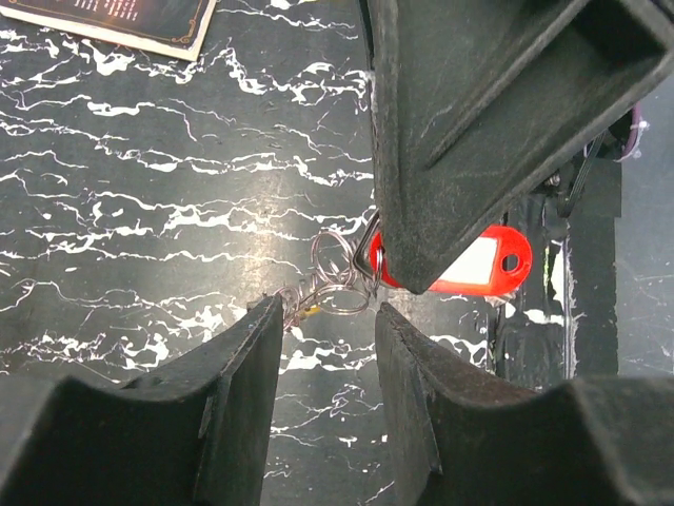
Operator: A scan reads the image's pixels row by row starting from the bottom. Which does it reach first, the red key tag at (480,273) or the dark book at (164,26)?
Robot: the red key tag
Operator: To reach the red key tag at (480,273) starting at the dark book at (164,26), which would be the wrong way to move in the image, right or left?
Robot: left
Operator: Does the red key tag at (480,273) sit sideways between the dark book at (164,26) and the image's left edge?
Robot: no
